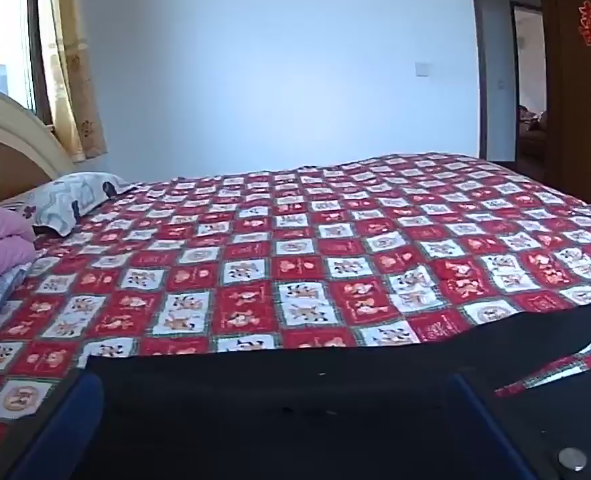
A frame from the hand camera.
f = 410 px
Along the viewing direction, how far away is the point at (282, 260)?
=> About 78.0 centimeters.
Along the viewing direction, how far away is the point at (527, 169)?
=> About 385.7 centimeters.
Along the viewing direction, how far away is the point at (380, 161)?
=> About 171.7 centimeters.
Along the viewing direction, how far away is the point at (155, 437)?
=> About 34.4 centimeters.
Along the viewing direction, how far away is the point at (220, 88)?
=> About 232.9 centimeters.
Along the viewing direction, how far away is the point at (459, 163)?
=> About 153.5 centimeters.
